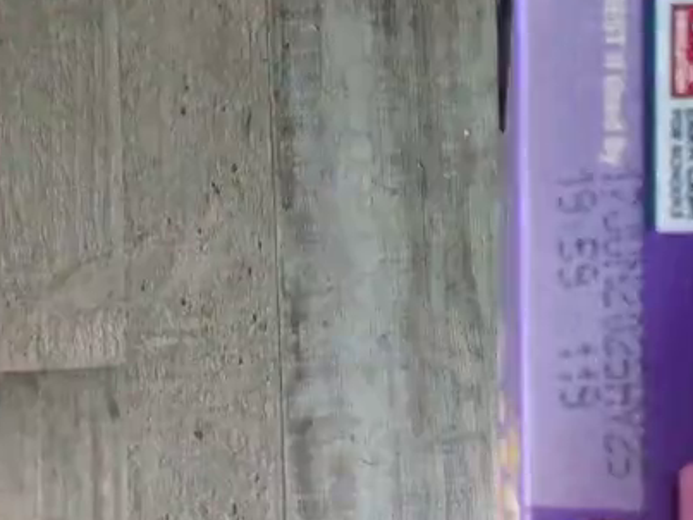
Q: If you measured straight from pixel (191, 310) to pixel (384, 426) with a ruler, what would you get? [mm]
A: around 83 mm
Q: How far does pixel (453, 61) lie from the point of view of this shot? [mm]
A: around 385 mm
Q: What depth would a depth sensor at the camera report for pixel (191, 310)? [mm]
A: around 389 mm
Q: Tell me the distance from the viewpoint to pixel (351, 262). [mm]
A: around 384 mm
Q: How far away from the viewer does pixel (324, 186) sit? [mm]
A: around 387 mm
